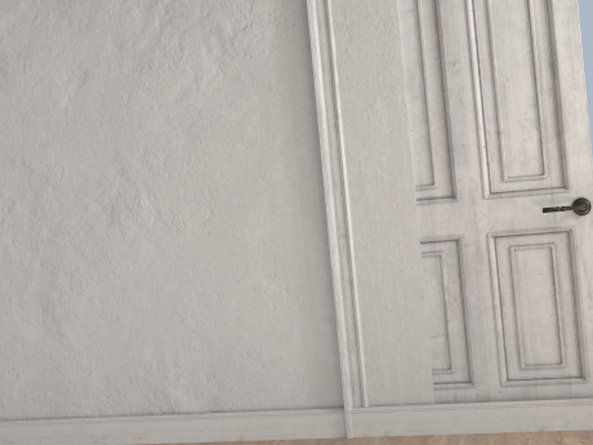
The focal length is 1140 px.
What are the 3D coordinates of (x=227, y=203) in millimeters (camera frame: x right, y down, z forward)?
(-334, -94, 5497)

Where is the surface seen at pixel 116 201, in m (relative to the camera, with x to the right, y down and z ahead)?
(-0.89, -0.10, 5.61)

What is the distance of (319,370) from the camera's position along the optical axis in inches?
215

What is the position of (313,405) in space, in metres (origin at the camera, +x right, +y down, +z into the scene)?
(0.08, 0.87, 5.46)

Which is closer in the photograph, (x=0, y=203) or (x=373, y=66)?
(x=373, y=66)

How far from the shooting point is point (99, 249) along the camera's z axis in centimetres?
564

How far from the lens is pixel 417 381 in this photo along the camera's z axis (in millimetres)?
5360

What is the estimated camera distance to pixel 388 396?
539 cm

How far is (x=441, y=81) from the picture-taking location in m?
5.30

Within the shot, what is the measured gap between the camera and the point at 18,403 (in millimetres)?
5773

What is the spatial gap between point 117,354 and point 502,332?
186 centimetres

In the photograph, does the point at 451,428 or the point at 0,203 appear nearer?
the point at 451,428

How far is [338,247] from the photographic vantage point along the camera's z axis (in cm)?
539

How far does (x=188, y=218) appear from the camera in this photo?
5.54 meters

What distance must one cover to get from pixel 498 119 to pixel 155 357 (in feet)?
6.56

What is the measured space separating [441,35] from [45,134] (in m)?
2.01

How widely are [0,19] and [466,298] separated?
2681 mm

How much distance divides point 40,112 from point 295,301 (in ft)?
5.24

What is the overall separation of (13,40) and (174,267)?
1.42 meters

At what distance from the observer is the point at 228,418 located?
5519 millimetres
